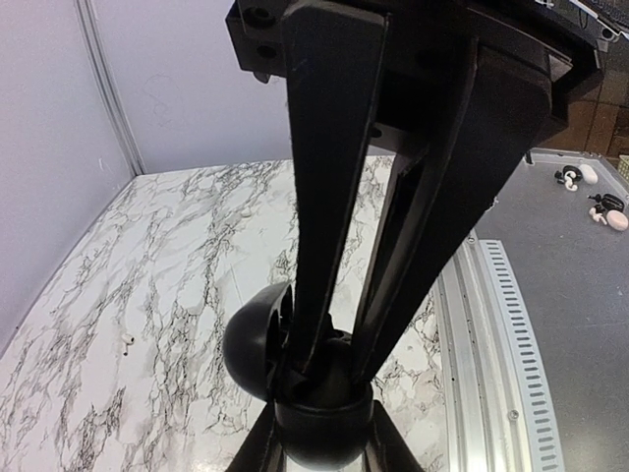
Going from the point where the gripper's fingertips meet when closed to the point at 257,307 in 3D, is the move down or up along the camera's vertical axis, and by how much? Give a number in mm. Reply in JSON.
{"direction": "up", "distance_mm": 37}

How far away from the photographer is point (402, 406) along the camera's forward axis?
0.31m

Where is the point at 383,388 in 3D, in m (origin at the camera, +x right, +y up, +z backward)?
(0.067, -0.155, -0.325)

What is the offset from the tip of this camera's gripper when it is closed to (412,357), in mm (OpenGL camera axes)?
(102, -75, -254)

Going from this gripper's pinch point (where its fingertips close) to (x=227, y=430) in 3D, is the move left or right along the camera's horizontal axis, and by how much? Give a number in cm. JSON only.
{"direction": "left", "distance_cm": 10.0}

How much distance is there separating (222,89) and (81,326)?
58.0 centimetres

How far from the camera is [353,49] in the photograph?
0.05 meters

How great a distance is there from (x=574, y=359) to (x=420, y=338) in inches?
8.06

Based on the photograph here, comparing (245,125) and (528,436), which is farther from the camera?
(245,125)

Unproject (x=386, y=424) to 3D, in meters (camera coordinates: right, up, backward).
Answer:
(0.017, -0.047, -0.076)

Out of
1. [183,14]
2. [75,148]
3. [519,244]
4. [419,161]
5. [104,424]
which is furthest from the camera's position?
[75,148]

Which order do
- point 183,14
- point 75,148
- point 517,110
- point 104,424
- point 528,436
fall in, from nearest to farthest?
1. point 517,110
2. point 528,436
3. point 104,424
4. point 183,14
5. point 75,148

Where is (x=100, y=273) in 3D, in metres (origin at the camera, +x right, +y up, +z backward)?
(-0.402, -0.057, -0.515)

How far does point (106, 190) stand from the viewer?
28.90 inches

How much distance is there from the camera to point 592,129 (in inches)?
79.21

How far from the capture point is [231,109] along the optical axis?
72.6 cm

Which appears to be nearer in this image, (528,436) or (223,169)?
(528,436)

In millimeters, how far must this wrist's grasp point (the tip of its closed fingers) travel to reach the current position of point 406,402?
260

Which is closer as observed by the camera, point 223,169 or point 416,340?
point 416,340

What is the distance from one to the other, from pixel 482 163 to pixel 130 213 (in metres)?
0.75

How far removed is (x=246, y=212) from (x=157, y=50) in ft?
1.55

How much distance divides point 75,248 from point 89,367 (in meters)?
0.35

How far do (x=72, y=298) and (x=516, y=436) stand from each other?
27.03 inches

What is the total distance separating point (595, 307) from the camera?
35.1cm

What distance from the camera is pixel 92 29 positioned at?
0.57m

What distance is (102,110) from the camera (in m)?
0.69

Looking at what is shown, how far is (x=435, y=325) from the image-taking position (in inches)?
14.67
